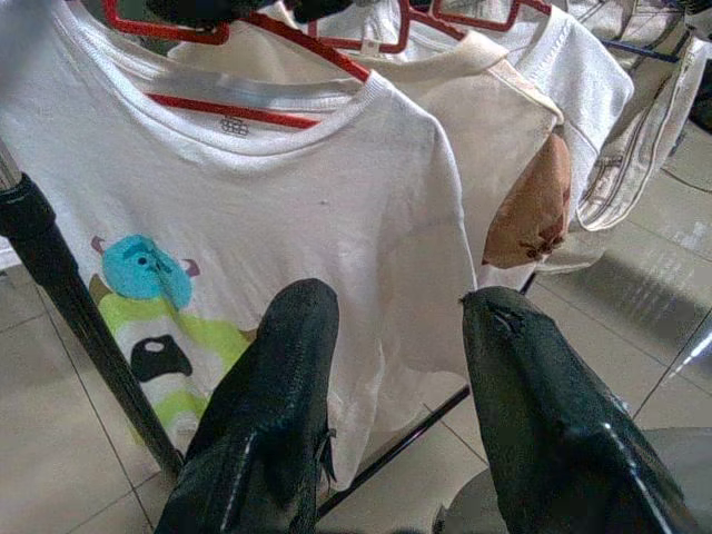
The shirt at (x=279, y=213) sits 33.8 centimeters from the camera.
Measured from the camera, the farther of point (x=215, y=402) and point (x=388, y=513) is point (x=388, y=513).
The 3D distance between point (x=215, y=402) and the shirt at (x=279, y=213) comes to 27.7 centimeters.
The estimated distance from point (x=454, y=273) to point (x=7, y=86) is 32.0 centimeters.
Between point (x=294, y=57) and point (x=535, y=258), the object deeper in the scene is point (x=535, y=258).
